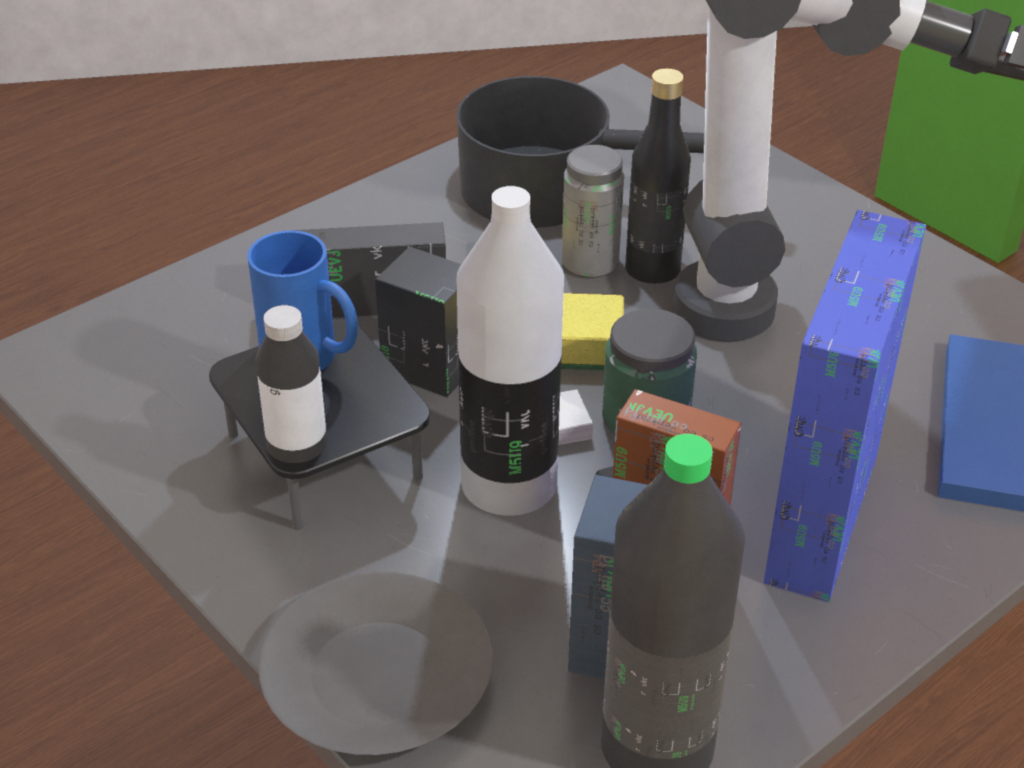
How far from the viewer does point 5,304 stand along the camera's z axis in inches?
116.80

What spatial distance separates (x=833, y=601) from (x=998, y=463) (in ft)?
0.74

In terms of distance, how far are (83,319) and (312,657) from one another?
52.6cm

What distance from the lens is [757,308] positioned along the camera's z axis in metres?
1.58

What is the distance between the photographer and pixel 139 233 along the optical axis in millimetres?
3143

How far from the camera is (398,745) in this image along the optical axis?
3.927ft

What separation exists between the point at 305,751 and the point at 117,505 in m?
0.88

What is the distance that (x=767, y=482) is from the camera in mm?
1444

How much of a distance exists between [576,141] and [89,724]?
1.09 meters

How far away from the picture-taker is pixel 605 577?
46.95 inches

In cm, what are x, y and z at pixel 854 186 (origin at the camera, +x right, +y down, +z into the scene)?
(71.3, -41.1, 328.4)

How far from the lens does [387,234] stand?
62.49 inches

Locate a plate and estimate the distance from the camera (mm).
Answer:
[375,663], 1277 mm

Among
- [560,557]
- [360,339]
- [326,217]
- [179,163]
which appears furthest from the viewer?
[179,163]

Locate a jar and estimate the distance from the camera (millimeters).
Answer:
(592,211), 1617 millimeters

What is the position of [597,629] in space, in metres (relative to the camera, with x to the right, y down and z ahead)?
(0.067, 0.192, 1.233)

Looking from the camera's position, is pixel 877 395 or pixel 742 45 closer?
pixel 877 395

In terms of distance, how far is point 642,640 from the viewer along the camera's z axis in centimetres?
108.8

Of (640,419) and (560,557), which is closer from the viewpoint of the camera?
(640,419)
